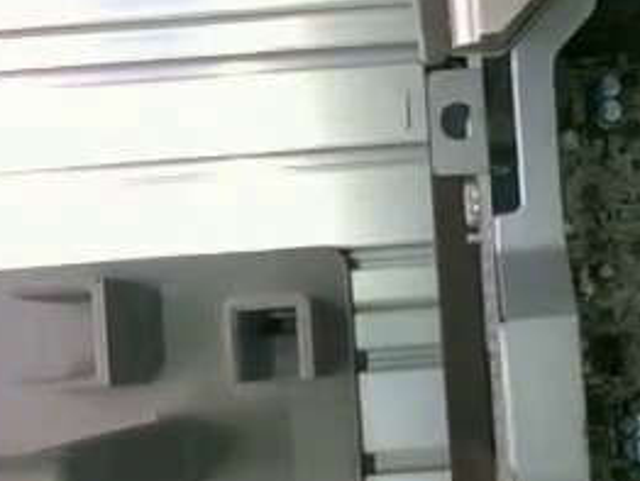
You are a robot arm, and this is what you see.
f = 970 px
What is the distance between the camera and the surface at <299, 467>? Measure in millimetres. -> 369 millimetres
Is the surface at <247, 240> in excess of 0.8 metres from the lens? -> no
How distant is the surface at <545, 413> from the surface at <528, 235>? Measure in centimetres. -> 4.2 centimetres
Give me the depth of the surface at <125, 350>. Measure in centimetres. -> 35.8 centimetres
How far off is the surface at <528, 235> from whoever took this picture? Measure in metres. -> 0.218 metres
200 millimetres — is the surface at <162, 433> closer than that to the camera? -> no
